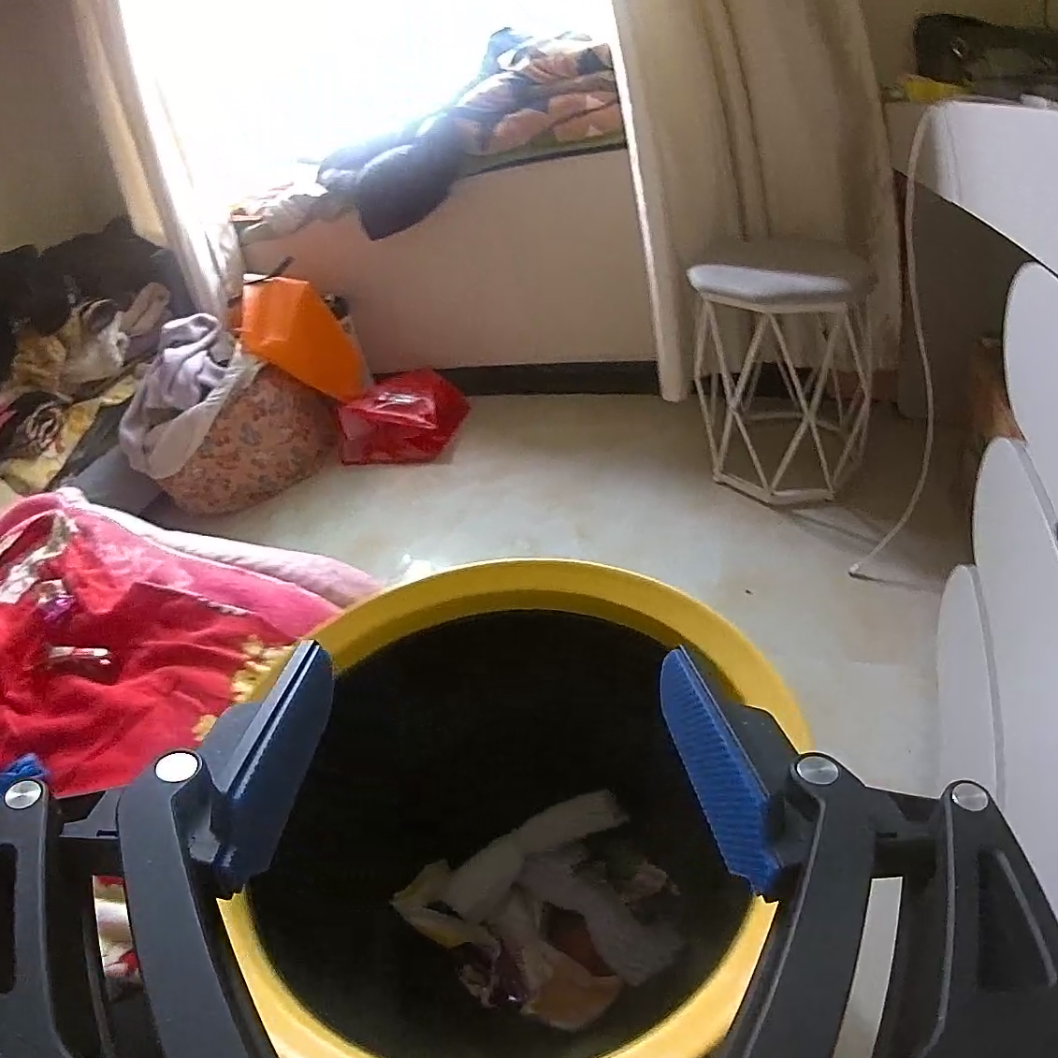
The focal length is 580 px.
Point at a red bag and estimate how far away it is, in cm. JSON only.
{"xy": [405, 419], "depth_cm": 149.7}
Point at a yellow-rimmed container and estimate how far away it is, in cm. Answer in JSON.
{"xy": [493, 689], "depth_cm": 32.5}
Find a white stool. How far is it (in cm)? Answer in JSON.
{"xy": [789, 284], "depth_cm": 77.2}
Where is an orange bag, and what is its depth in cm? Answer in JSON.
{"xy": [291, 326], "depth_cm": 144.0}
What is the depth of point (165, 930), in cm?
4.2
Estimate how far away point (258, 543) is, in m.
1.392
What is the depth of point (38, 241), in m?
1.766
